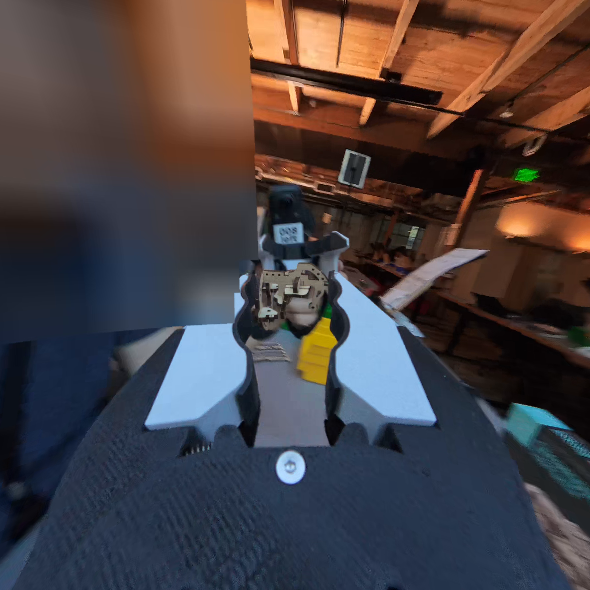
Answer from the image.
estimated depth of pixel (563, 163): 433.7 centimetres
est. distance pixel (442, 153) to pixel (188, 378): 589.8 centimetres
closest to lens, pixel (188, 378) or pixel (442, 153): pixel (188, 378)
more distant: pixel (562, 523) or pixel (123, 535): pixel (562, 523)
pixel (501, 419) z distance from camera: 61.9 centimetres
